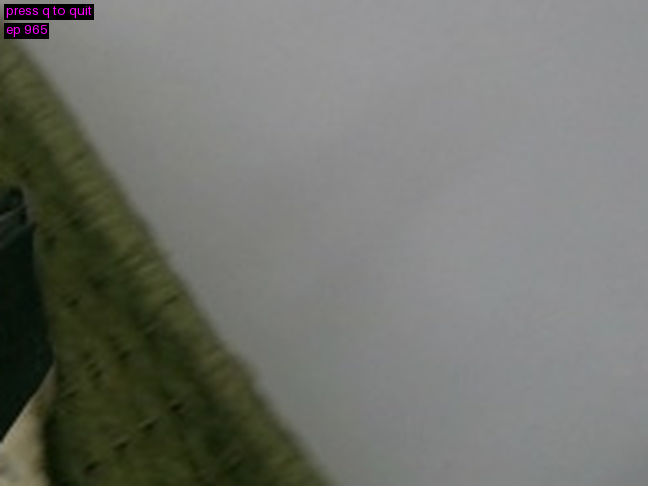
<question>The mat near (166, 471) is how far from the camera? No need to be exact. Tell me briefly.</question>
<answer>Roughly 0.23 metres from the viewpoint.</answer>
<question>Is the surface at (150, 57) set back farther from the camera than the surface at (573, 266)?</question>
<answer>yes</answer>
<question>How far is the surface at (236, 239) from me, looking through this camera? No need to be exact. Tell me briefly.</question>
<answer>It's roughly 0.26 metres from the lens.</answer>
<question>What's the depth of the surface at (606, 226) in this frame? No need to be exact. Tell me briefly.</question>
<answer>0.25 metres.</answer>
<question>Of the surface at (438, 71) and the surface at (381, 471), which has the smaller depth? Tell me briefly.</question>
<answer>Looks like the surface at (381, 471).</answer>
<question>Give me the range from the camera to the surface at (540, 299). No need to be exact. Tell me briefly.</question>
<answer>The camera is 0.25 metres from the surface at (540, 299).</answer>
